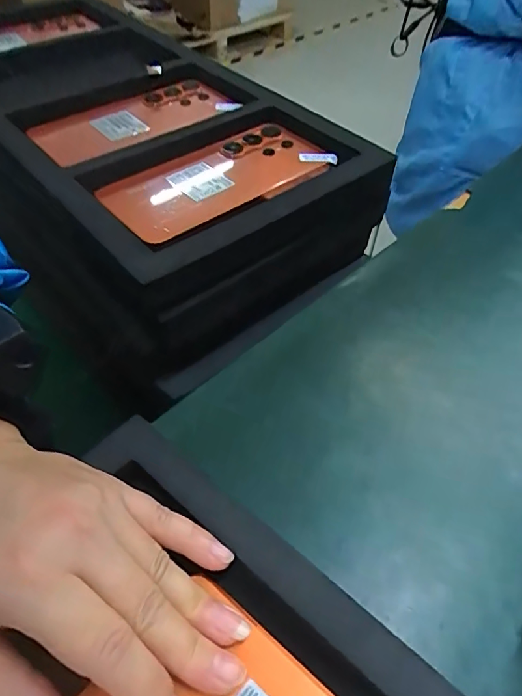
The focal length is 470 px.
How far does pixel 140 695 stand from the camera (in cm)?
16.2

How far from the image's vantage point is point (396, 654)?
0.18m

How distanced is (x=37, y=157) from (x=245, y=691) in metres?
0.35

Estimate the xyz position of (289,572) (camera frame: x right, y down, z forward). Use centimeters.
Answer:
(1.2, 9.7, 20.4)

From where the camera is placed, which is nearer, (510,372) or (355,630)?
(355,630)

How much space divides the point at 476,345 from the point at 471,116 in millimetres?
560

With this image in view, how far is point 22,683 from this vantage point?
0.17m

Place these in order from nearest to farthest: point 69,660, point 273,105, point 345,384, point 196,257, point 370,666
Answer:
point 69,660
point 370,666
point 196,257
point 345,384
point 273,105

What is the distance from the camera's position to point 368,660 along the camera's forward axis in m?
0.18

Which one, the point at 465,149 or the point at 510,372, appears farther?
the point at 465,149

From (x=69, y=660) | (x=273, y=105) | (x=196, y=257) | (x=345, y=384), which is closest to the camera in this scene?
(x=69, y=660)

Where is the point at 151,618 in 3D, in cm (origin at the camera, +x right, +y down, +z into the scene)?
(-4.1, 10.2, 17.7)

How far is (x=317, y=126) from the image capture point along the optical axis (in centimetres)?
38.3

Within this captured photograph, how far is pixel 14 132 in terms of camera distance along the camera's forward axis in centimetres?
36.3

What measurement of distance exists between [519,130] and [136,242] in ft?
2.41

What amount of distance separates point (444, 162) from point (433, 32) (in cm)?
26.3

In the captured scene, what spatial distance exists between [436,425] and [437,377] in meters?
0.04

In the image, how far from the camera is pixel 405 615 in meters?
0.22

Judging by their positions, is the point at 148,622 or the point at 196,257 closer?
the point at 148,622

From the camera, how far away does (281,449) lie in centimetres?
27.5

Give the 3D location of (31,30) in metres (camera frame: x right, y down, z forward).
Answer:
(-0.263, -0.364, 0.540)

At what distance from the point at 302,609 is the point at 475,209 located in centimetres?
38.1

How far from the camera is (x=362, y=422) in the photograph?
0.951 ft
